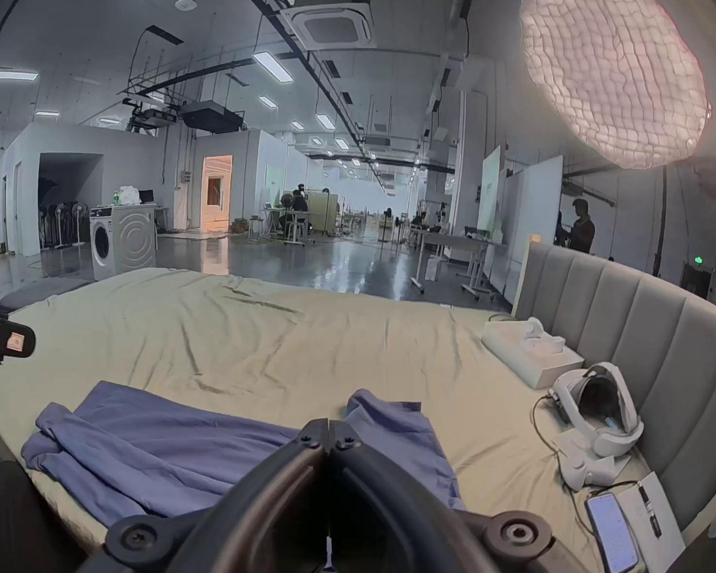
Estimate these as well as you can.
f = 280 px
the point at x=252, y=183 observed depth: 6.72 m
the point at x=524, y=180 z distance from camera: 3.11 m
the point at x=89, y=314 camera range: 0.61 m
estimated 3D distance, the point at x=524, y=180 to the point at x=165, y=94: 8.06 m
the point at x=165, y=94 depth from viewpoint: 4.81 m
depth at the point at x=189, y=150: 6.43 m
straight-line distance the point at x=252, y=183 to the point at x=89, y=314: 7.01 m
